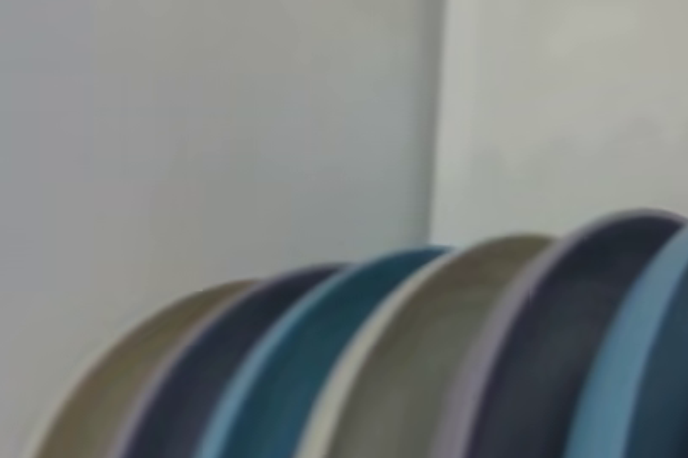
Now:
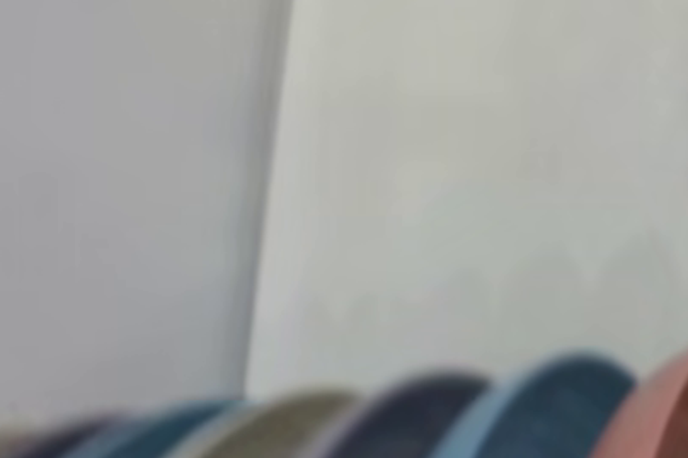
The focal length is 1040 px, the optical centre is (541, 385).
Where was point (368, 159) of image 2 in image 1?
[546, 18]
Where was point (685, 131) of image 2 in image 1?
out of view
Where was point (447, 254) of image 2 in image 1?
[630, 109]
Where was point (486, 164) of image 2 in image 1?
[666, 11]
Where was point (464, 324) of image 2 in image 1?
[650, 178]
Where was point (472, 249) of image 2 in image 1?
[655, 101]
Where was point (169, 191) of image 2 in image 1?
[359, 70]
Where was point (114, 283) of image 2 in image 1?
[317, 164]
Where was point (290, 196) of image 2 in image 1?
[472, 64]
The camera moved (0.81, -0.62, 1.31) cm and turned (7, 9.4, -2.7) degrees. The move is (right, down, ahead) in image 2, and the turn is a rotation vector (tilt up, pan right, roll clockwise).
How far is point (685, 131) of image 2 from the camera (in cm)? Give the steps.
Same point in image 1: out of view, so can't triangulate
Estimated depth: about 41.1 cm
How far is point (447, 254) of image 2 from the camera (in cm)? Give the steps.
Same point in image 1: (630, 109)
Lens distortion: small
Corrected for the turn = (630, 109) rotated by (-7, -9.4, 2.7) degrees = (468, 242)
Parallax in x = 468 - 447 = 21 px
Pixels from centre = 468 - 541 = -73 px
Depth = (focal length * move right - pixels from centre * move ahead) / parallax = (1040 * 0.81 - (-73) * 1.31) / 21 = (842.4 - (-95.63)) / 21 = 938.03 / 21 = 44.7 cm
